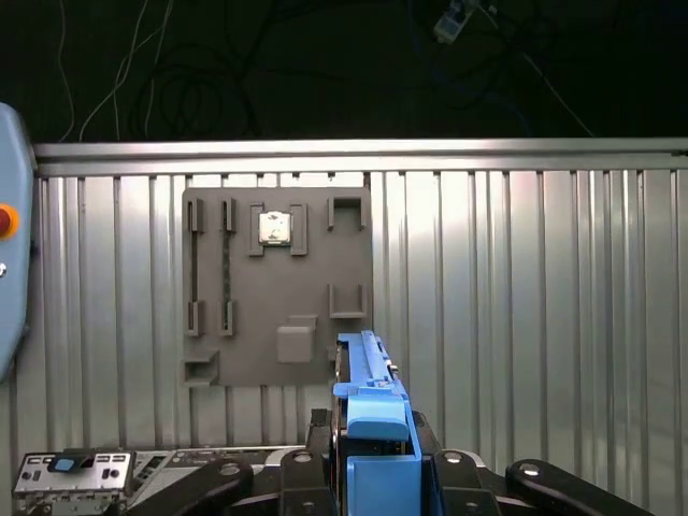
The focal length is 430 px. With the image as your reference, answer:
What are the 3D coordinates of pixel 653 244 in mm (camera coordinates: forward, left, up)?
(492, -362, 23)

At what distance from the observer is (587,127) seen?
1.35m

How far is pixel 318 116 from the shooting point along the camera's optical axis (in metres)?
1.31

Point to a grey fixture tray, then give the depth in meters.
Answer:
(278, 291), 0.466 meters

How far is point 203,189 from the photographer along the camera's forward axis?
0.46 meters

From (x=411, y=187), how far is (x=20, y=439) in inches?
20.38

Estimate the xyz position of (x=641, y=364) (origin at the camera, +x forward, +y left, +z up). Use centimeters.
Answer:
(49.1, -34.7, -11.8)

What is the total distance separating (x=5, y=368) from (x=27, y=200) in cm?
17.6

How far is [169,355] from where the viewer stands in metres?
0.47

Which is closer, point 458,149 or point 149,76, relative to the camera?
point 458,149

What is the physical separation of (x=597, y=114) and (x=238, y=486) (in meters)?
1.59

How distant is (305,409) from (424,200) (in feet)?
0.88

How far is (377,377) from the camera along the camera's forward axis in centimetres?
15.7

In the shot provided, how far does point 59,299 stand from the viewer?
46.9 cm

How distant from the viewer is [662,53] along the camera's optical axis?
134.7cm

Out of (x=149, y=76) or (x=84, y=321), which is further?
(x=149, y=76)

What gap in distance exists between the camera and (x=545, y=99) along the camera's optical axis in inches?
52.69
